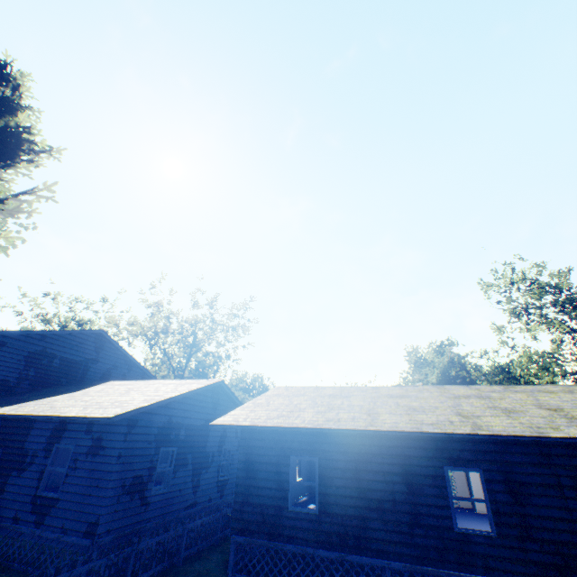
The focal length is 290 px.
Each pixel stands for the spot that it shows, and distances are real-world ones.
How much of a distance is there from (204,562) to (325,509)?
203 inches

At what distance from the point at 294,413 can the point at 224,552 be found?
20.5ft

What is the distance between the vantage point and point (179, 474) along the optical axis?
41.2ft

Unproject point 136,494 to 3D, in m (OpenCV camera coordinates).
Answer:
(-5.48, 7.43, 10.41)

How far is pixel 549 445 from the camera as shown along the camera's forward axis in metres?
8.43

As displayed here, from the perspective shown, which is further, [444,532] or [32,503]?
[32,503]

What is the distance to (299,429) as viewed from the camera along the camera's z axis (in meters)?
9.61

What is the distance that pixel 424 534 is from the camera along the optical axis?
842 centimetres

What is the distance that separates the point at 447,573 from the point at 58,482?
2036 centimetres

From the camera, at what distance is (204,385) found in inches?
549

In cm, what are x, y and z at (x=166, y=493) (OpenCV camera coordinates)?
(-496, 833, 1172)

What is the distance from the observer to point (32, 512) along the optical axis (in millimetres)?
9914

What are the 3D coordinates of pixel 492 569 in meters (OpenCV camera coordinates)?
(5.45, 7.50, 7.70)

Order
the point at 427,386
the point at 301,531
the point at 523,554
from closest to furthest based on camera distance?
1. the point at 523,554
2. the point at 301,531
3. the point at 427,386

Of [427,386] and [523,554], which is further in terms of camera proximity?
[427,386]

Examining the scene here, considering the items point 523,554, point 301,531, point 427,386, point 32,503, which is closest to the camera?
point 523,554

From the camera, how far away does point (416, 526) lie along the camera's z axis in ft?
28.1

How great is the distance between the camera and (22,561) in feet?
32.3

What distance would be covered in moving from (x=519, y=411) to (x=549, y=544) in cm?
343

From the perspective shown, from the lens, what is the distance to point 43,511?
386 inches

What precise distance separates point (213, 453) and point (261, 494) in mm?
5760

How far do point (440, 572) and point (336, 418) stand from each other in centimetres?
461
